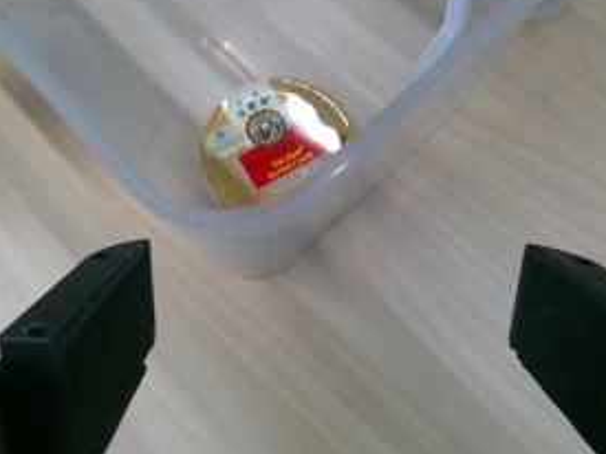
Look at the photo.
### Quick check: how far is the spot at 261,122 from the spot at 349,331? I need it in centimeters.
10.2 cm

### So which is further, the spot at 437,384 or the spot at 80,89?
the spot at 80,89

### In this image, is the spot at 261,122 over 10 cm away from the camera? True or false?
true

